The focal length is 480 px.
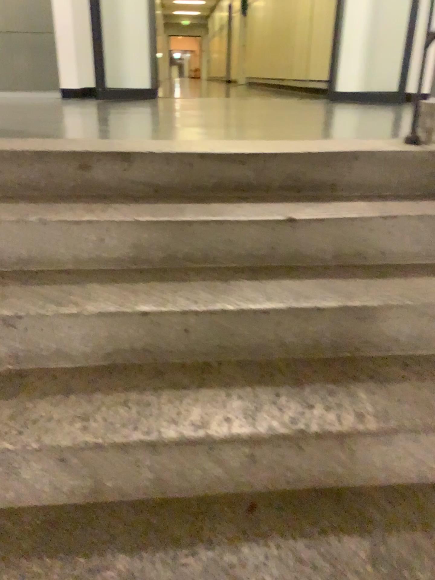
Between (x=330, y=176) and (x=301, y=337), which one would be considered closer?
(x=301, y=337)

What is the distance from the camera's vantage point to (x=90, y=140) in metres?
1.82

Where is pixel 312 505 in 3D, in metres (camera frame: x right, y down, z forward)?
(0.21, 0.49, 1.05)

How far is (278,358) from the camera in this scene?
129 centimetres

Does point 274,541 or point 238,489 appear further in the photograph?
point 238,489

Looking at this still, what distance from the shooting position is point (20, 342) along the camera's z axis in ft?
4.05

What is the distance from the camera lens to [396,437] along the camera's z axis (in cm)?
106

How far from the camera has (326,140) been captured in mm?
1983

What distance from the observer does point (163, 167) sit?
1.68 meters

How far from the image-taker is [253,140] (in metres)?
1.94

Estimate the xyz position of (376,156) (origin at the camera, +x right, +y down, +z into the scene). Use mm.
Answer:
(586, -468, 1748)

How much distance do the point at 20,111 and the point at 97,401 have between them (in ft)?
7.10

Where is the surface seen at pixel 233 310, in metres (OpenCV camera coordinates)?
(0.04, 0.07, 1.26)

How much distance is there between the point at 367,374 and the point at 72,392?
2.47 ft

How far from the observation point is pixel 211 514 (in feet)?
3.43

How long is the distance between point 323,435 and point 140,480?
0.42 m

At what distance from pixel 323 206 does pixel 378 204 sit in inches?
7.3

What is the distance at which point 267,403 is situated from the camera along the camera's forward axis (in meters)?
1.14

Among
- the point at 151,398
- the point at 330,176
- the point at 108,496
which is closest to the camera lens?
the point at 108,496

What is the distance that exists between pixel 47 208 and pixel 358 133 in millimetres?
1645

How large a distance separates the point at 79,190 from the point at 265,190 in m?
0.65

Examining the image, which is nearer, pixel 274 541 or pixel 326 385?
pixel 274 541

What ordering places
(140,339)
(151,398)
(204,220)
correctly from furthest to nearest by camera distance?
(204,220), (140,339), (151,398)
